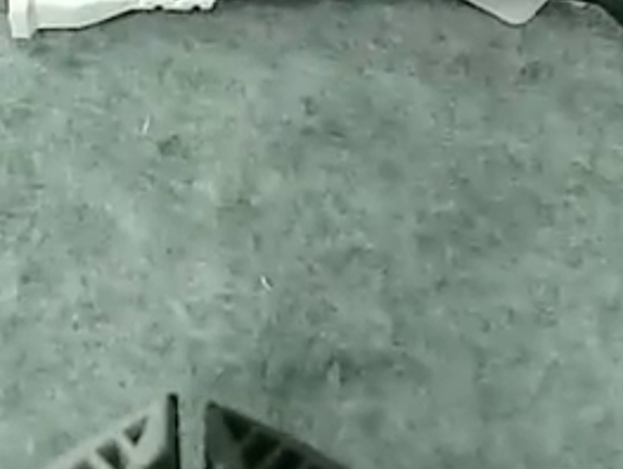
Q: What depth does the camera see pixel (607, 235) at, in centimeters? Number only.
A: 18.2
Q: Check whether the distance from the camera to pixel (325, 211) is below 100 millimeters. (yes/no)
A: No.
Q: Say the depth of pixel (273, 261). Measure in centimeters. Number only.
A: 16.8
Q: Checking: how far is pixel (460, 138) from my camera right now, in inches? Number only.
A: 7.1
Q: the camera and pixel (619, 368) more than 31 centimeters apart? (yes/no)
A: No.
